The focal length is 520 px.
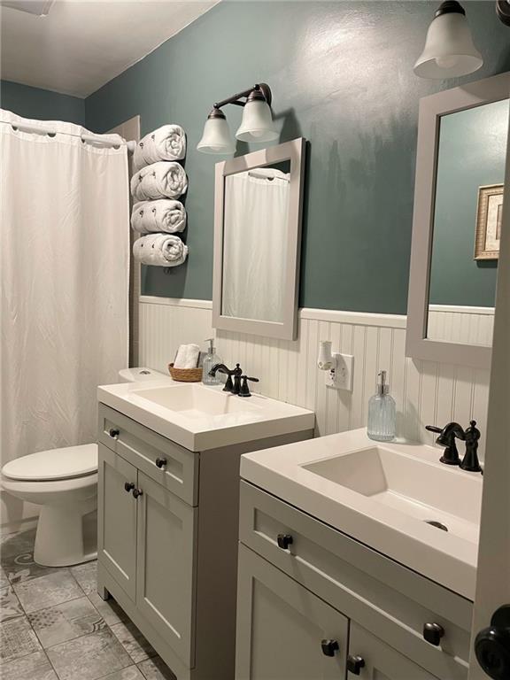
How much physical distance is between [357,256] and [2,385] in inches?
78.0

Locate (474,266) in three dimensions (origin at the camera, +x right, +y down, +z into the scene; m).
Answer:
(0.57, -0.19, 1.37)

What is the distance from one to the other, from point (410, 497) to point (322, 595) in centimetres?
40

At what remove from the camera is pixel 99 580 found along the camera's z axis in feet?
7.29

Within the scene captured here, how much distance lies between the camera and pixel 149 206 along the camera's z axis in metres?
2.61

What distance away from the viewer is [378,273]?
162 centimetres

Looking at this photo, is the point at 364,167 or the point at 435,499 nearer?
the point at 435,499

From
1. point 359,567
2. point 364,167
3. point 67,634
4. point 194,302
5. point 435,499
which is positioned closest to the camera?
point 359,567

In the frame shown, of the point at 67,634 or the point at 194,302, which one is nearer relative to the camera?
the point at 67,634

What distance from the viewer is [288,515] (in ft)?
3.98

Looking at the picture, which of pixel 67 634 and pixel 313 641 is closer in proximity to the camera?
pixel 313 641

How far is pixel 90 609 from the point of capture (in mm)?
2137

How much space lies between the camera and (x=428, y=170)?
1.44 metres

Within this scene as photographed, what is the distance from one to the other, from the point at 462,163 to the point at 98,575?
81.7 inches

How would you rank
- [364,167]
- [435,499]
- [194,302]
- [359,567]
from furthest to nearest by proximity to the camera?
1. [194,302]
2. [364,167]
3. [435,499]
4. [359,567]

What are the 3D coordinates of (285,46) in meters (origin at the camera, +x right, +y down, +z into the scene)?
(0.11, -1.07, 1.91)

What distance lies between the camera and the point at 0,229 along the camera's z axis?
8.59ft

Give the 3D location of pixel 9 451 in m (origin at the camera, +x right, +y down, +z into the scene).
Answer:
(-1.28, 0.58, 2.73)

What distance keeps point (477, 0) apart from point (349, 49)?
44cm

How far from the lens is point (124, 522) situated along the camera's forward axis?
2004 mm

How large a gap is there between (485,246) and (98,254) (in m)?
2.17

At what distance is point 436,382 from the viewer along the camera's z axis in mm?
1476

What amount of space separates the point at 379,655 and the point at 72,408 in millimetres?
2255
